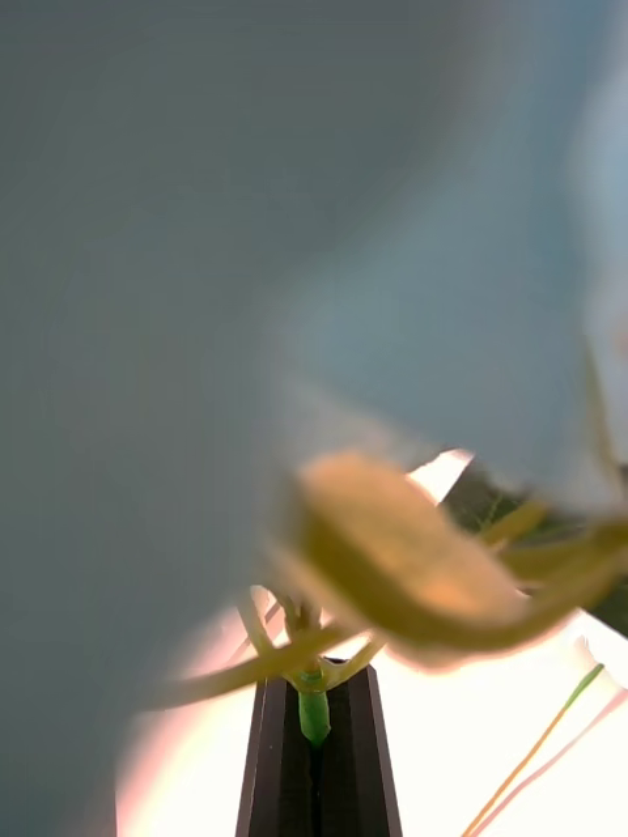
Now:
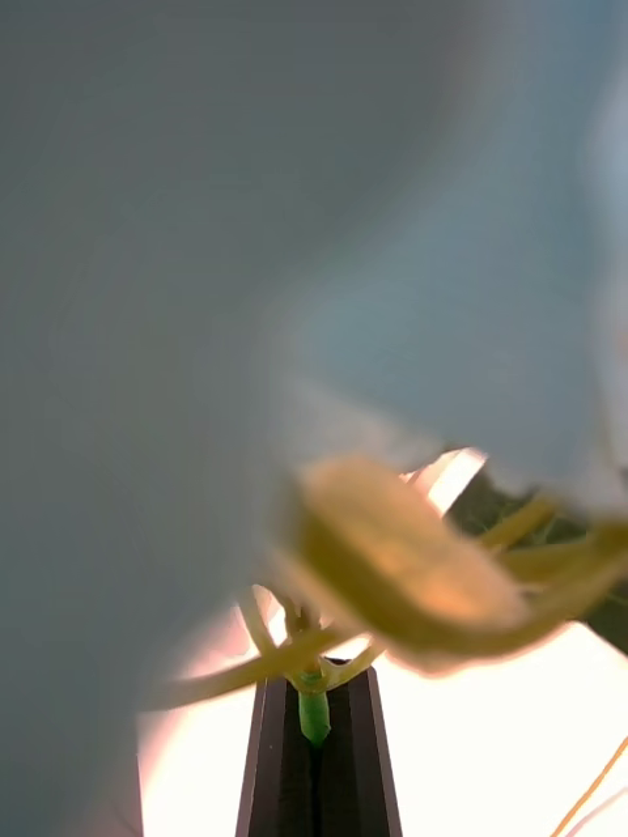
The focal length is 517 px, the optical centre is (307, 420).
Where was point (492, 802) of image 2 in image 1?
[439, 772]
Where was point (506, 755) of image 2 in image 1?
[455, 730]
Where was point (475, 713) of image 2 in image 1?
[429, 692]
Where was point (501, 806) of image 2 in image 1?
[447, 775]
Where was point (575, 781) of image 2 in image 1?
[513, 751]
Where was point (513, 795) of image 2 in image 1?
[458, 766]
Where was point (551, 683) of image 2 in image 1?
[498, 664]
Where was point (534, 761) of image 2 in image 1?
[479, 735]
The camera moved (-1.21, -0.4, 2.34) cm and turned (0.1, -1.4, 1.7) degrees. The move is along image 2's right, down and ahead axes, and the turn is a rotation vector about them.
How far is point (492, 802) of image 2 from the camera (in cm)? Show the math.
Same point in image 1: (439, 772)
Lens distortion: too large to triangulate
Depth ≈ 34.3 cm
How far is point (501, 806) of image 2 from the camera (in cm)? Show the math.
Same point in image 1: (447, 775)
Lens distortion: too large to triangulate
Depth ≈ 33.7 cm
